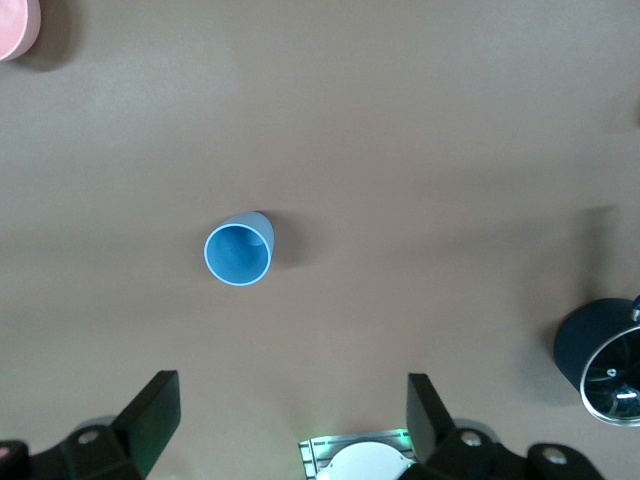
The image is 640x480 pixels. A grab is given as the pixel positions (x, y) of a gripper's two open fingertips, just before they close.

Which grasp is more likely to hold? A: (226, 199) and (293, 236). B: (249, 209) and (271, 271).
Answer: B

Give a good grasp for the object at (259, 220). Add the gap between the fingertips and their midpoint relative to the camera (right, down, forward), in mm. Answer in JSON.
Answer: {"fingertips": [[220, 218], [278, 252]], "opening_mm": 90, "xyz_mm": [-98, -8, 524]}

